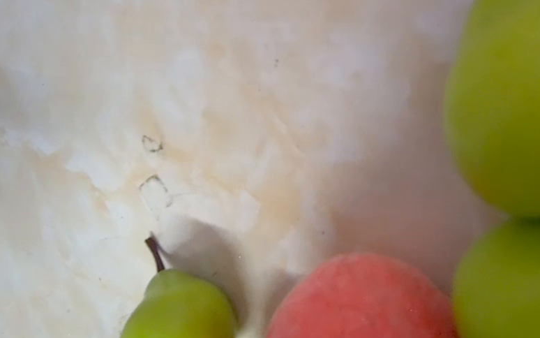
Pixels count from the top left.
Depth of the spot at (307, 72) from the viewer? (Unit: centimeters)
10.7 cm
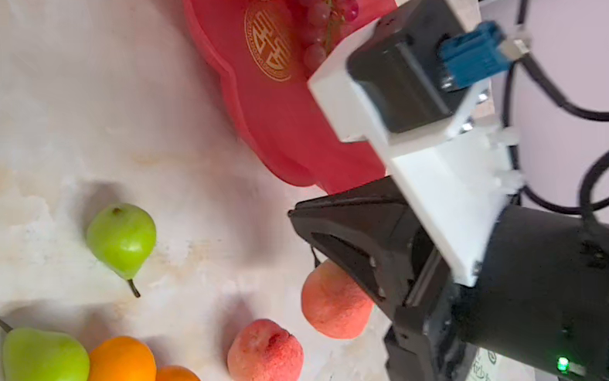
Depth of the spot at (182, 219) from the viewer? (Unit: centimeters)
29.4 cm
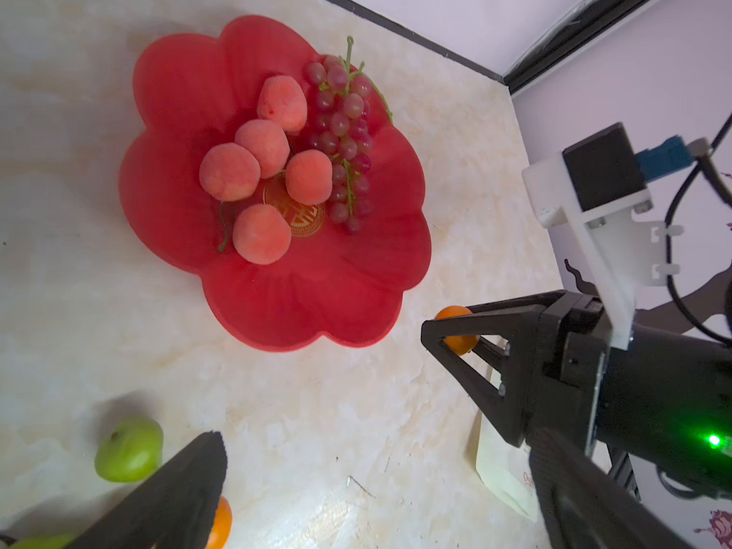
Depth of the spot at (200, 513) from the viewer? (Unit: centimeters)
9.0 cm
